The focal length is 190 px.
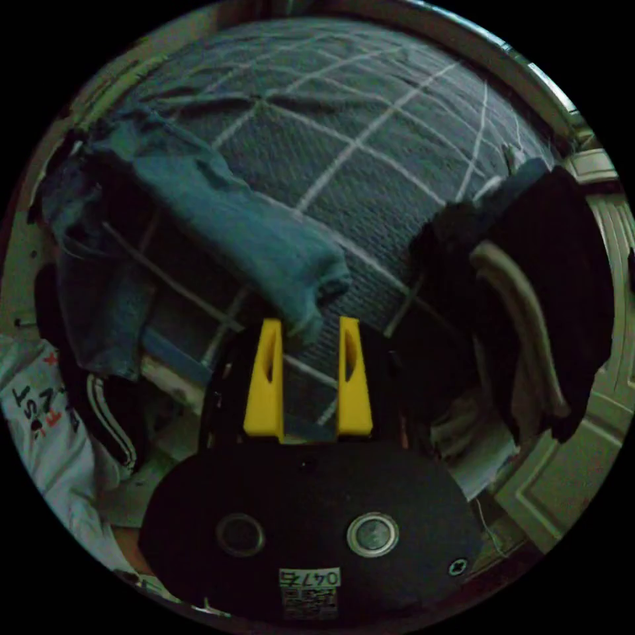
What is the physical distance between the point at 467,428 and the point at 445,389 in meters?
0.091

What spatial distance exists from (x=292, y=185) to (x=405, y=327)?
0.262 meters

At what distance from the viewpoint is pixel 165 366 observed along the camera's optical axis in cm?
25.2

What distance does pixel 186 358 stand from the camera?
24.2 cm

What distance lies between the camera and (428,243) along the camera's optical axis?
228mm

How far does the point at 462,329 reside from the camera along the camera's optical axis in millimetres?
263

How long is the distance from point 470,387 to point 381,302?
0.797ft

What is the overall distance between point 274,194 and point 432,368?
0.359 metres

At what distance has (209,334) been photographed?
0.240m

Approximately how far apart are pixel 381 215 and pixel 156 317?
1.233 feet

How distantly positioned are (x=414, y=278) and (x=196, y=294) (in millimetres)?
317

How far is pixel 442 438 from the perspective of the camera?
25.6 centimetres

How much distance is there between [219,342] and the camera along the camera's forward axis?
24.1 cm

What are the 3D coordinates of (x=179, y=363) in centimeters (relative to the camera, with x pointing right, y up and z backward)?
(-22.2, -6.4, -24.3)

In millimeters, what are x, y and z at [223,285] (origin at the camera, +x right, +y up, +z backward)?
(-131, 51, -231)

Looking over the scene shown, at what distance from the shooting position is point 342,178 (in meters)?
0.222

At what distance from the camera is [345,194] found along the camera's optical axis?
0.226 meters

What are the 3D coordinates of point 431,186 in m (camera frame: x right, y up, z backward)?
(0.191, 0.232, -0.234)
